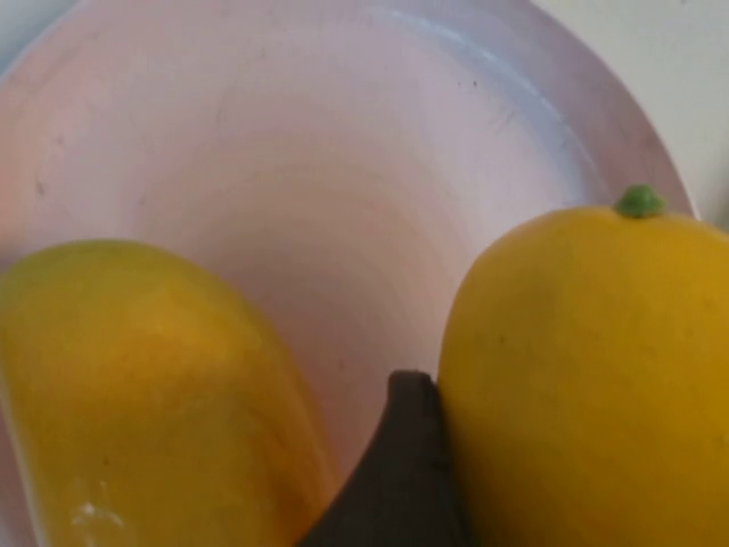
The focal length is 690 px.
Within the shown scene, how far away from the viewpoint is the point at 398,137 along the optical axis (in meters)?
0.177

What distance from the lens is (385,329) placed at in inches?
7.25

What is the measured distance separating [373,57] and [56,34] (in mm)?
80

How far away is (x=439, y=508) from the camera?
70 millimetres

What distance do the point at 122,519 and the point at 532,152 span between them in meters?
0.125

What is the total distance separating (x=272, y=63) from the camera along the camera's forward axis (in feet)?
0.576

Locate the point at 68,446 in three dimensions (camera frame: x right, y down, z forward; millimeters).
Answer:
(-54, 30, 129)

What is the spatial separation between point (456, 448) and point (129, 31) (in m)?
0.135

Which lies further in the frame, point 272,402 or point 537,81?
point 537,81

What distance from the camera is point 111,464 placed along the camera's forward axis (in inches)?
5.03

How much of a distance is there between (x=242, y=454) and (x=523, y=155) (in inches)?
3.96

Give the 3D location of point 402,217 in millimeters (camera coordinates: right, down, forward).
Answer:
(11, -17, 179)

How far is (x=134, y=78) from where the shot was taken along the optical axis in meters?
0.176

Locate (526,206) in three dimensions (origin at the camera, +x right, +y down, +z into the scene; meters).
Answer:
(0.043, -0.019, 0.176)

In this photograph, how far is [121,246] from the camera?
0.146 meters

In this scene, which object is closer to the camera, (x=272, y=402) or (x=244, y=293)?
(x=272, y=402)

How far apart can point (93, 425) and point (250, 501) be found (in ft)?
0.106

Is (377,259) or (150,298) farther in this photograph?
(377,259)

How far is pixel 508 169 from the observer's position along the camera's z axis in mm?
175

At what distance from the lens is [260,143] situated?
0.588 ft
